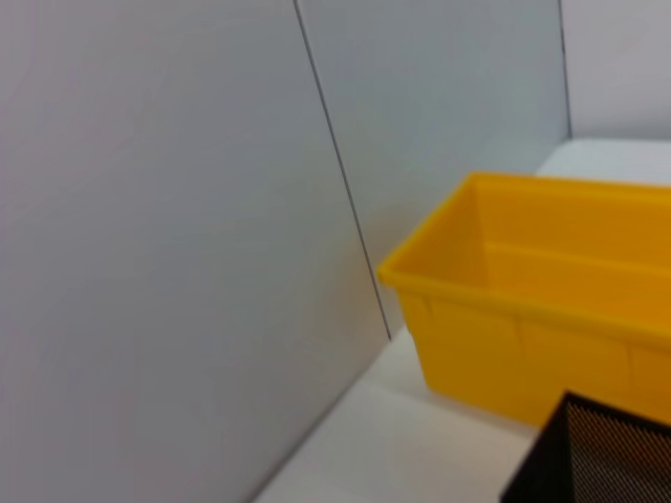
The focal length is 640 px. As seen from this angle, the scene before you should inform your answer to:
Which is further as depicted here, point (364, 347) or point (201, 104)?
point (364, 347)

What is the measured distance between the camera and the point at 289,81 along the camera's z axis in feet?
1.386

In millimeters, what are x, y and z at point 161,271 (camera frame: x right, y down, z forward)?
(-96, 10, 368)

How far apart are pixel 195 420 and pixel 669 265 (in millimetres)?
333

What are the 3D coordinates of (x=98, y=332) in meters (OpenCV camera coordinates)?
(-0.123, 0.042, 0.344)

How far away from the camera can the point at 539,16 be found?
0.693m

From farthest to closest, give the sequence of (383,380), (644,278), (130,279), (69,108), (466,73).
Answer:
(466,73) → (383,380) → (644,278) → (130,279) → (69,108)

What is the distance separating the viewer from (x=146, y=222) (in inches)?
13.99

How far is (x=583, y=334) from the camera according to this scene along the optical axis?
35.4cm

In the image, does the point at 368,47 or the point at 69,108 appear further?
the point at 368,47

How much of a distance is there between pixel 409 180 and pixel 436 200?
4.9 centimetres

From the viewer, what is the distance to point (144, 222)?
1.164 ft

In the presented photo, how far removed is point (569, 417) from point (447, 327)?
0.116m

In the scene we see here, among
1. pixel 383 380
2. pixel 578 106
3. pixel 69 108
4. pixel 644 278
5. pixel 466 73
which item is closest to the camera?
pixel 69 108

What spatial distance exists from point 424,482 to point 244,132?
259 mm

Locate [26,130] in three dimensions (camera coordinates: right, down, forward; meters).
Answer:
(-0.140, -0.058, 0.300)

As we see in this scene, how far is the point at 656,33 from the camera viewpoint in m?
0.700

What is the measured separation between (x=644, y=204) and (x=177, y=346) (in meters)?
0.316

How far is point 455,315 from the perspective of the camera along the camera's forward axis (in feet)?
1.345

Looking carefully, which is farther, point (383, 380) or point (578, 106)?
point (578, 106)

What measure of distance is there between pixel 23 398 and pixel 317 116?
255mm

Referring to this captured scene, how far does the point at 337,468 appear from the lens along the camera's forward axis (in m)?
0.459

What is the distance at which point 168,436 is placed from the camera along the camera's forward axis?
391 millimetres
